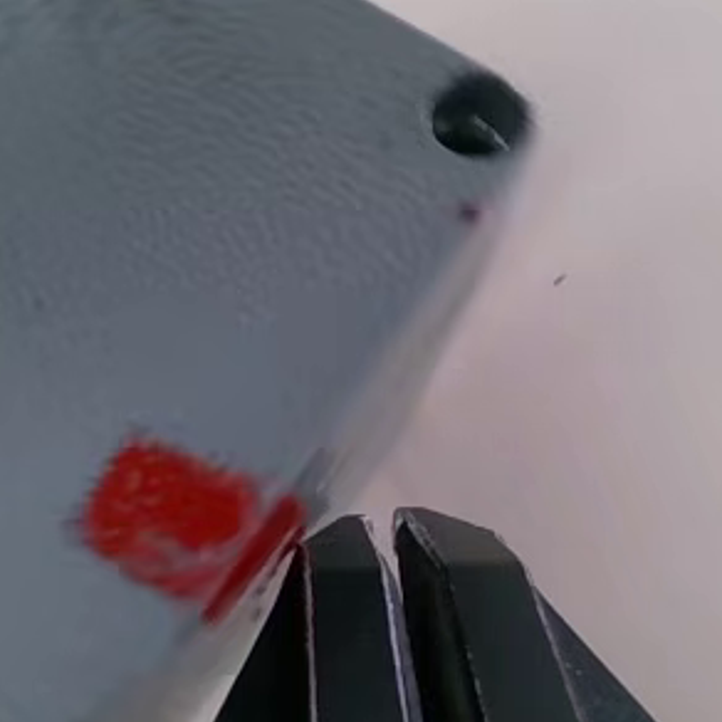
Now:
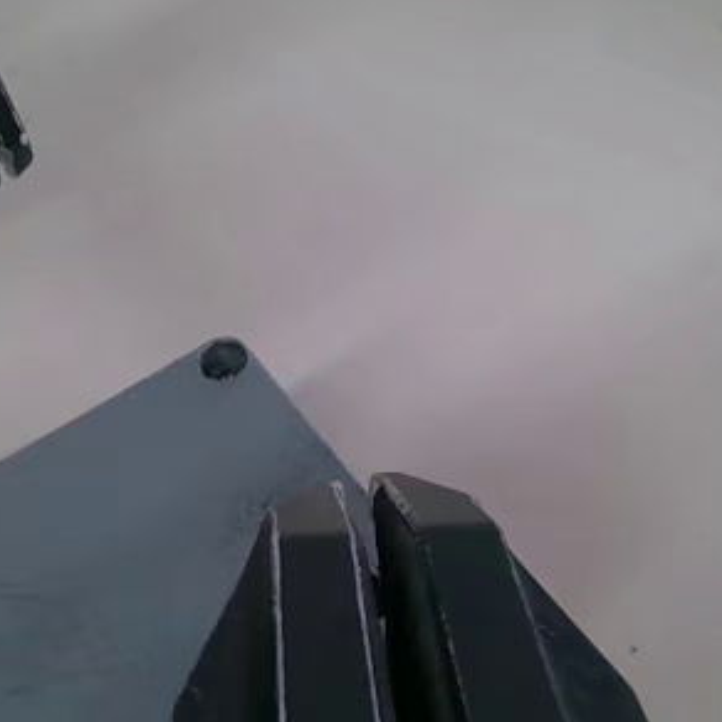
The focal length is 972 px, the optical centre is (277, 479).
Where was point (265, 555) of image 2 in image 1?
on the gripper
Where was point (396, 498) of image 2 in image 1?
on the gripper
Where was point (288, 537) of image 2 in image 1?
on the gripper
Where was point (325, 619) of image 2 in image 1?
on the gripper
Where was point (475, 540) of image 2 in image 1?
on the gripper
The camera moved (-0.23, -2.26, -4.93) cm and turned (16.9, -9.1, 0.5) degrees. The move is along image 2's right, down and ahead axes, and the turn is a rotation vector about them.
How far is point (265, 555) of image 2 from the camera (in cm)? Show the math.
In image 1: it moves with the camera, so can't triangulate
Depth ≈ 7.8 cm
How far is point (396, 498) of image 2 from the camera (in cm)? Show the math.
In image 1: it moves with the camera, so can't triangulate
Depth ≈ 8.5 cm
